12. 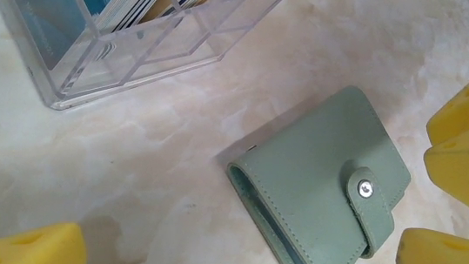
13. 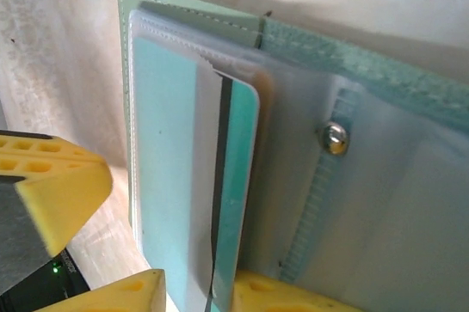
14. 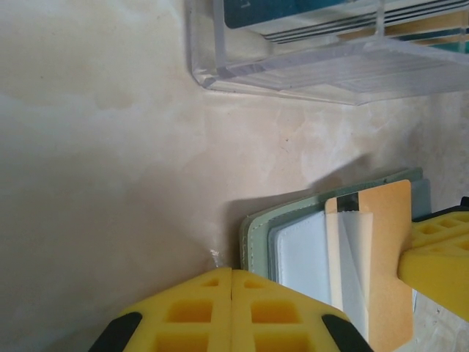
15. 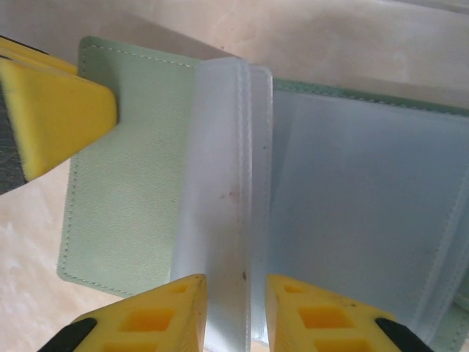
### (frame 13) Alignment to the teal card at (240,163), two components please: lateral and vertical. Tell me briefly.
Approximately 9 mm right and 40 mm up.

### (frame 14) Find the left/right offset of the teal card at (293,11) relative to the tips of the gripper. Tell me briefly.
15 mm right, approximately.

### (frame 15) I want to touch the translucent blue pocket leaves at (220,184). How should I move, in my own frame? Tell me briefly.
The translucent blue pocket leaves at (220,184) is 5 mm left, 26 mm up and 23 mm forward.

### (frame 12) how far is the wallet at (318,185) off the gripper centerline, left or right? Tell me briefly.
40 mm right to line up with the wallet at (318,185).

